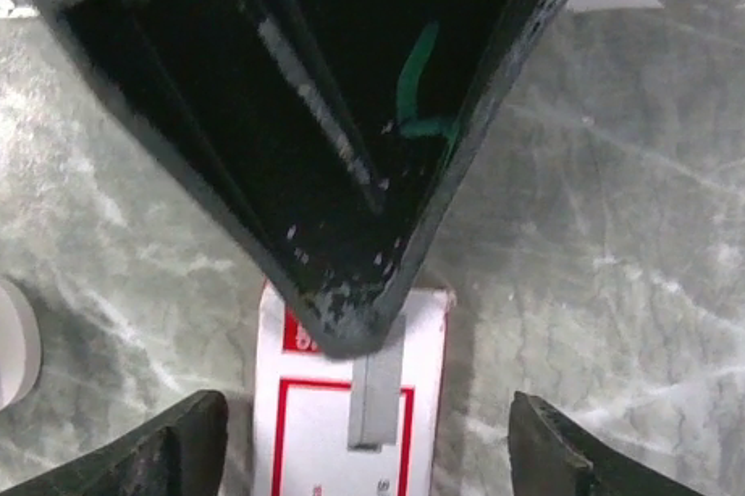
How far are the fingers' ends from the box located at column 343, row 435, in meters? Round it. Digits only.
0.01
